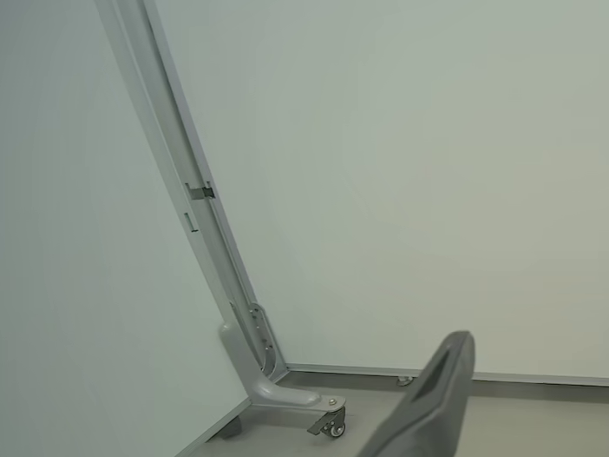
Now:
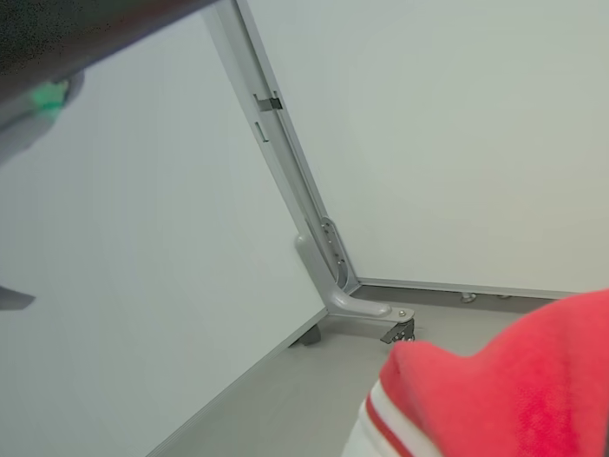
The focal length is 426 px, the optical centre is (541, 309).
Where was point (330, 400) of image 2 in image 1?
out of view
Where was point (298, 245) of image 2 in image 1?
[223, 333]
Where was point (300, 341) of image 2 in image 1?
[219, 434]
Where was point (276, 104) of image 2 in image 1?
[208, 193]
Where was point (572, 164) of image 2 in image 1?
[505, 255]
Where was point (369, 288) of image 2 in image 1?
[298, 374]
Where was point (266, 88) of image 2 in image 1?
[199, 177]
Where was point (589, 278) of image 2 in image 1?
[525, 360]
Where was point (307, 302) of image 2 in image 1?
[229, 392]
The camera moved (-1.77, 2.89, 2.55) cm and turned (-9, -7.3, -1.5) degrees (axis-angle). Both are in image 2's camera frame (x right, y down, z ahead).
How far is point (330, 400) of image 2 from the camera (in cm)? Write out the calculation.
Match in image 1: out of view, so can't triangulate
Estimated depth ≈ 82.7 cm
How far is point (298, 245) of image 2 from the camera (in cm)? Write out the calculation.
Match in image 1: (223, 333)
Lens distortion: too large to triangulate
Estimated depth ≈ 85.8 cm
